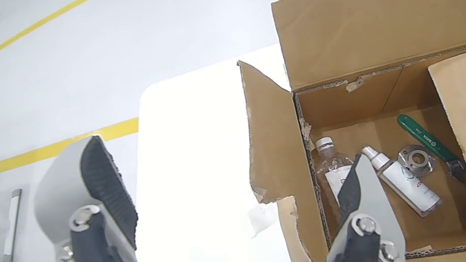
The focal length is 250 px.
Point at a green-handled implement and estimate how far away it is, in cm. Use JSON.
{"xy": [457, 167], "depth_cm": 38.6}
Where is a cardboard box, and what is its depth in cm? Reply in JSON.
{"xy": [423, 38], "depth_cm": 30.3}
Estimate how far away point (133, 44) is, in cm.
170.2
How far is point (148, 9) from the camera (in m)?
1.777
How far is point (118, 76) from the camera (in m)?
1.645
